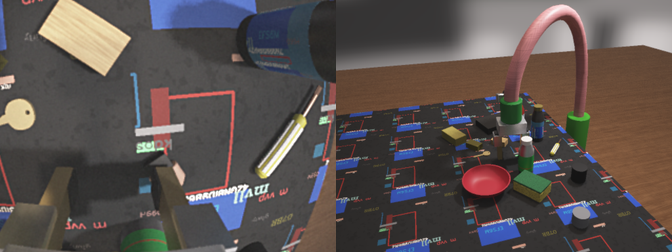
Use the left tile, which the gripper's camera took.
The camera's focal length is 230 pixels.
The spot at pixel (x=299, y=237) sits 278 mm from the camera.
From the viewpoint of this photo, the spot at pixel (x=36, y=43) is 134 mm away.
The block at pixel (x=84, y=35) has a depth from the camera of 125 mm.
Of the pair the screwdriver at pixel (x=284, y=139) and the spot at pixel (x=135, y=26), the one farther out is the screwdriver at pixel (x=284, y=139).
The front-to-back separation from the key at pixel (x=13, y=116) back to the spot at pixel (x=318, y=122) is 74 mm.
